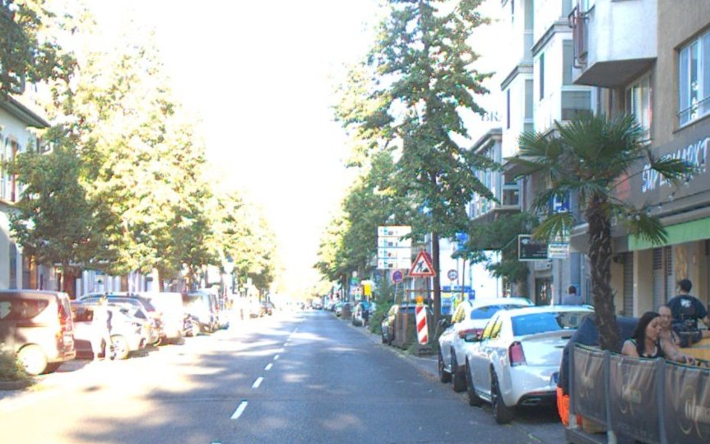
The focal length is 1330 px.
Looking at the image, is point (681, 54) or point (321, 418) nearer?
point (321, 418)

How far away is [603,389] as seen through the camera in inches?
526

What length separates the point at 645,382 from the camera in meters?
11.3

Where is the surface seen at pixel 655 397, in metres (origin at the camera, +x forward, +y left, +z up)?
(11.14, -2.52, -1.40)

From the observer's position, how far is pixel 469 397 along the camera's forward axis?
22759 millimetres

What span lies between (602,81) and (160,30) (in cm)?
2325

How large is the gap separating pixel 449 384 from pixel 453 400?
14.3 ft

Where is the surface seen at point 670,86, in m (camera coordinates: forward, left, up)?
(28.59, -6.73, 2.75)

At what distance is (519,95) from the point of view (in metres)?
43.1

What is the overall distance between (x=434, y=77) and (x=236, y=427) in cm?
2497

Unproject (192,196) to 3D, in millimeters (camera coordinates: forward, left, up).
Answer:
(51955, 6343, 957)

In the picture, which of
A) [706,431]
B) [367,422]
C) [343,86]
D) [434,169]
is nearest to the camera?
[706,431]

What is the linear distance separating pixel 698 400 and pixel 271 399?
1173 cm

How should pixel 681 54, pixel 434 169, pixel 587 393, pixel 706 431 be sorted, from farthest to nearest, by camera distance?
pixel 434 169 > pixel 681 54 > pixel 587 393 > pixel 706 431

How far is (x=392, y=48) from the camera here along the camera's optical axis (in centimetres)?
4150

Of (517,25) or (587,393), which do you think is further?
(517,25)

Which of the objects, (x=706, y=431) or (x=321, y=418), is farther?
(x=321, y=418)

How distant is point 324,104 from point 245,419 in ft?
74.6

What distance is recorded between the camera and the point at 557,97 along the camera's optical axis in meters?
36.6

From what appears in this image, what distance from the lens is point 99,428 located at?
54.4 feet

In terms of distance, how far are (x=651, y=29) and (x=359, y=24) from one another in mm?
11953

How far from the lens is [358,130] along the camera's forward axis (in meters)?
41.1

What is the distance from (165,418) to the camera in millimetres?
17835
